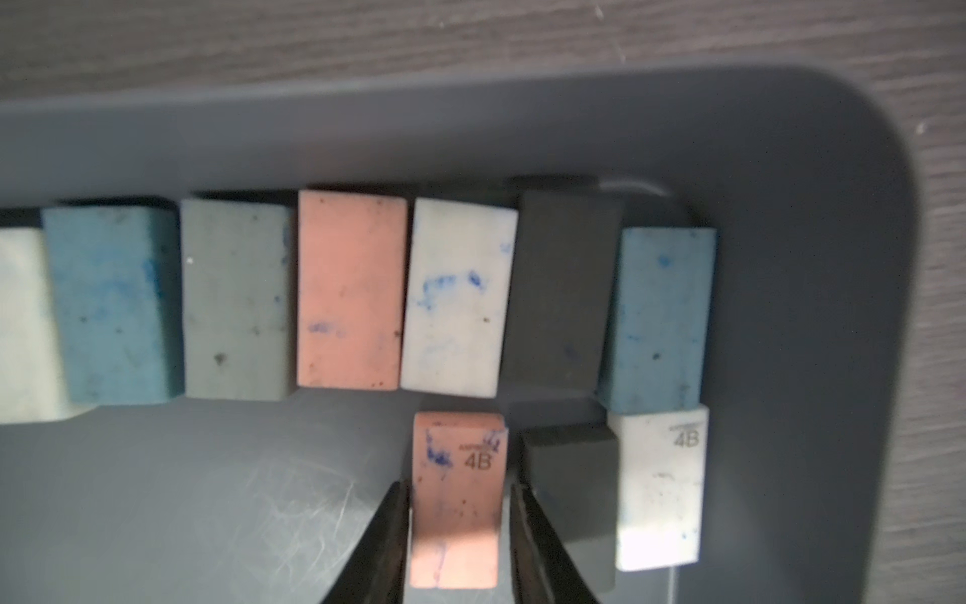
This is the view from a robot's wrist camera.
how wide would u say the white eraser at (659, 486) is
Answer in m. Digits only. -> 0.023
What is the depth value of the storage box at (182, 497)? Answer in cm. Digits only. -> 9.7
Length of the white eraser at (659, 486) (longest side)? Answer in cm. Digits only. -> 4.4
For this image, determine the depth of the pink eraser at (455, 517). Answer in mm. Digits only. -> 84
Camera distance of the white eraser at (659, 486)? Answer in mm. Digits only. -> 92
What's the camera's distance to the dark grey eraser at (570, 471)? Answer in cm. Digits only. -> 8.9
